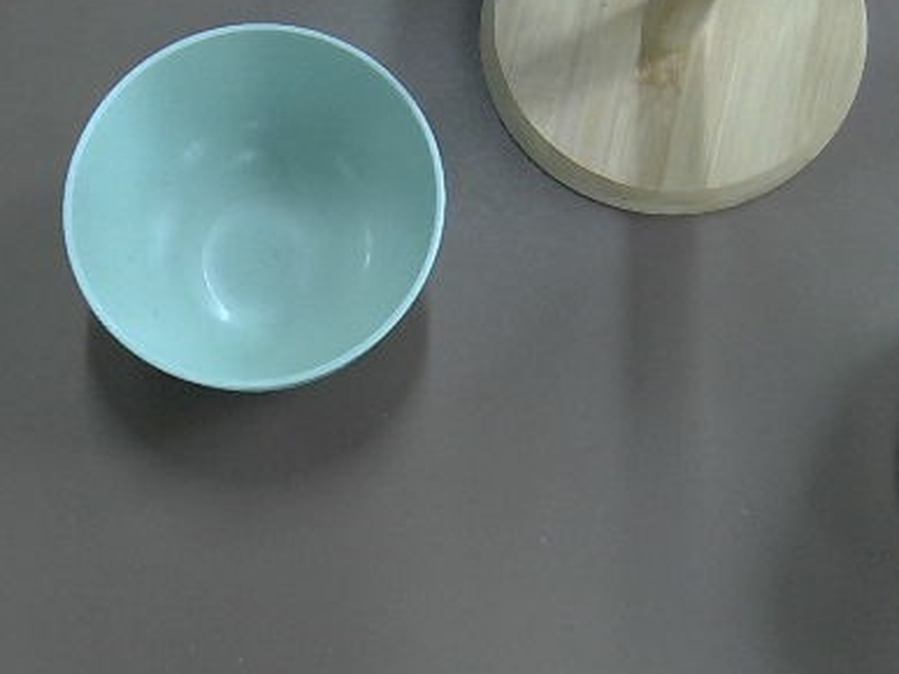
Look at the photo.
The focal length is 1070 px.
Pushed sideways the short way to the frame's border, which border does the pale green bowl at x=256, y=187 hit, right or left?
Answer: left
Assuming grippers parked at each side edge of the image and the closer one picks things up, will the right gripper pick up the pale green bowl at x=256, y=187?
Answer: no
